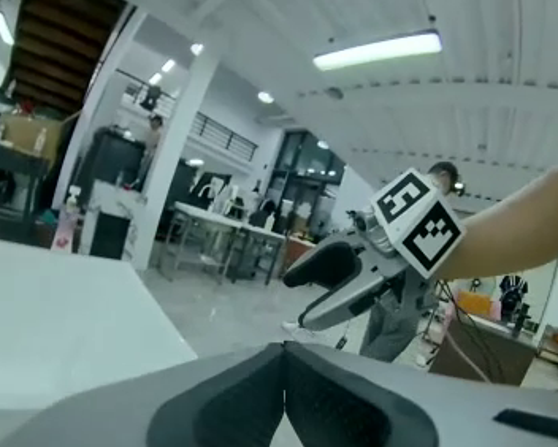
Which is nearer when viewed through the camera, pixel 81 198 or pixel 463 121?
pixel 81 198

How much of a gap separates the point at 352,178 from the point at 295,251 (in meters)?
2.136

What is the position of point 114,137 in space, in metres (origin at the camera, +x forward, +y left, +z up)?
(2.156, 1.729, 0.919)

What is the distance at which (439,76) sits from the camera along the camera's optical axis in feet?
6.748

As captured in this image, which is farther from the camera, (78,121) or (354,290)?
(78,121)

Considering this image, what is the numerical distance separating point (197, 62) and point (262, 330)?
2919 millimetres

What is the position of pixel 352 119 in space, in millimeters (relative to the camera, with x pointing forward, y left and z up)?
(3662, -1207, 1700)

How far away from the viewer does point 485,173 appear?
3457 millimetres

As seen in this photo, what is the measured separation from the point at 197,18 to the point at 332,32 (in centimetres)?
144.3

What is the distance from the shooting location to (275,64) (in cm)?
289.5

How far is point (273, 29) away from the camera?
2238mm

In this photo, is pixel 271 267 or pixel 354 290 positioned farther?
pixel 271 267

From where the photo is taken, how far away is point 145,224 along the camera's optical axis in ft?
7.613

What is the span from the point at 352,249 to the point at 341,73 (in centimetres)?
313.7

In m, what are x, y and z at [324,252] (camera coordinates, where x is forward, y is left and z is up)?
(0.299, -0.057, -0.037)

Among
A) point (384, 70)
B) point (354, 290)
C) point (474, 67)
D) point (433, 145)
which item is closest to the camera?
point (354, 290)

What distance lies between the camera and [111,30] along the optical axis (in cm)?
213.1

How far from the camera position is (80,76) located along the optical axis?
8.256ft

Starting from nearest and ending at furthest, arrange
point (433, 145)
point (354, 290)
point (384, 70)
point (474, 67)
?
point (354, 290) < point (474, 67) < point (384, 70) < point (433, 145)

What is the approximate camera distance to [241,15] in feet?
6.925

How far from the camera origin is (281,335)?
2138 millimetres

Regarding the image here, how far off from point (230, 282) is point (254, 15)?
3251 millimetres

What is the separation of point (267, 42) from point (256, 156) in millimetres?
3230
